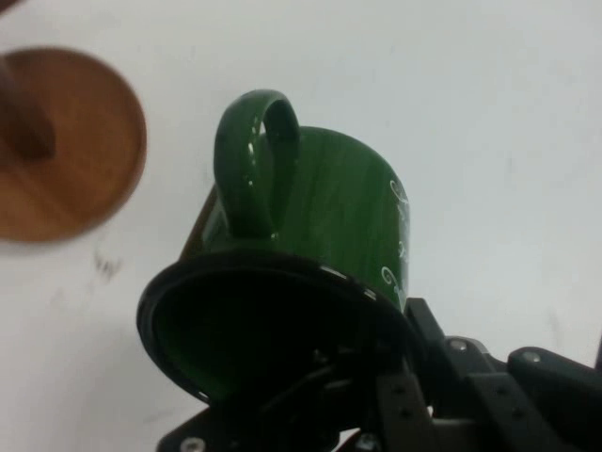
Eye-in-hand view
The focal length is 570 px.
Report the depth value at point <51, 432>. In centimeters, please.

34.2 centimeters

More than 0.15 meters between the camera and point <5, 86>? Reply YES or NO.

YES

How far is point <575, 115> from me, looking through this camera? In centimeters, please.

44.0 centimeters

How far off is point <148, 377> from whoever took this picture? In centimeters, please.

35.6 centimeters

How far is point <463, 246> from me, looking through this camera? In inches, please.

15.7 inches

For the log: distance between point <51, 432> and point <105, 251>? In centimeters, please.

11.4 centimeters

